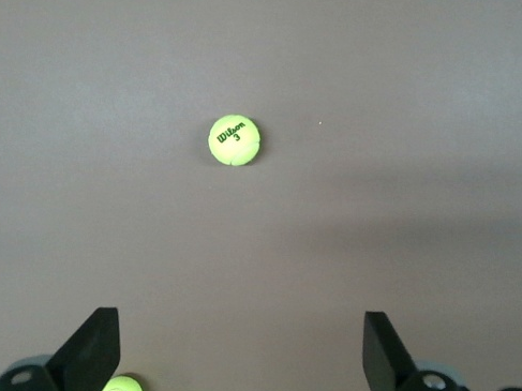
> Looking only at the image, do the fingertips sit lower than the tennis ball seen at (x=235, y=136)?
yes
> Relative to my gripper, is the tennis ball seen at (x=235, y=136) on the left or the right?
left
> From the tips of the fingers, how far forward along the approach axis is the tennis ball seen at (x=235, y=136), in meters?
0.380 m
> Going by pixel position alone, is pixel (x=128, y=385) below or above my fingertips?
below
